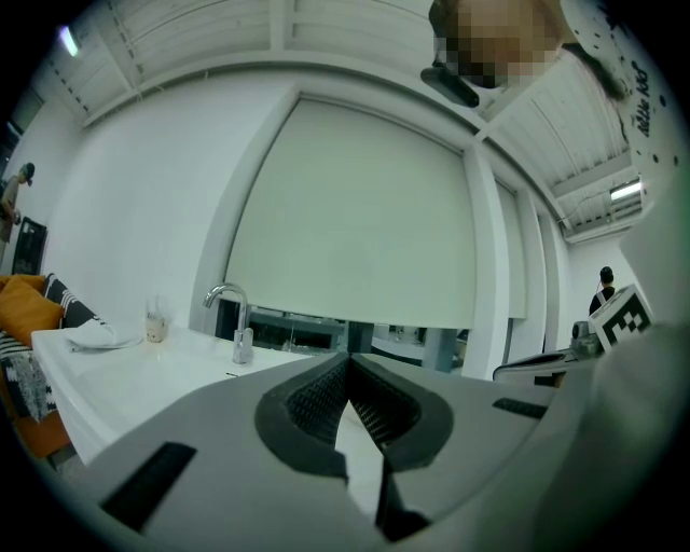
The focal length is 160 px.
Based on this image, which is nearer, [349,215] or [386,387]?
[386,387]

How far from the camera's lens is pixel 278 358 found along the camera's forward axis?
51.2cm

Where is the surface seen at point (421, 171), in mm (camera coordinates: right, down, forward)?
(539, -740, 1002)

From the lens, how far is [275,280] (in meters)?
0.73

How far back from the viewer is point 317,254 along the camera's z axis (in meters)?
0.78

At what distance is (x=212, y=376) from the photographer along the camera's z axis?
35.2 cm

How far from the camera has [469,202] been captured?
1091 mm

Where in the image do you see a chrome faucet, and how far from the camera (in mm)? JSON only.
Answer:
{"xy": [244, 347], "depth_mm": 410}

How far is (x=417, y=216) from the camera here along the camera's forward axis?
938mm

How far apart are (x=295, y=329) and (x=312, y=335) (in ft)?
0.47

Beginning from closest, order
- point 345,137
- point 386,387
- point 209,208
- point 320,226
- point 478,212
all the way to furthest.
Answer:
point 386,387 < point 209,208 < point 320,226 < point 345,137 < point 478,212

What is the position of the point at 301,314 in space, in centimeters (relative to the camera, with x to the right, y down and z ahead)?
(-21.2, 19.0, 73.6)

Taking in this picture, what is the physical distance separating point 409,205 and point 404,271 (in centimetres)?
42.4

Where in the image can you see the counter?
(120, 378)

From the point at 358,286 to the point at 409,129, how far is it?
1394mm

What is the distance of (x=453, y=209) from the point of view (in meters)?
1.03

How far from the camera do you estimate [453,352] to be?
122.4 cm

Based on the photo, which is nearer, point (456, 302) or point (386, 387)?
point (386, 387)

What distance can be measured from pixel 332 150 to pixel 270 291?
0.91 metres

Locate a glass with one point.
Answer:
(156,322)
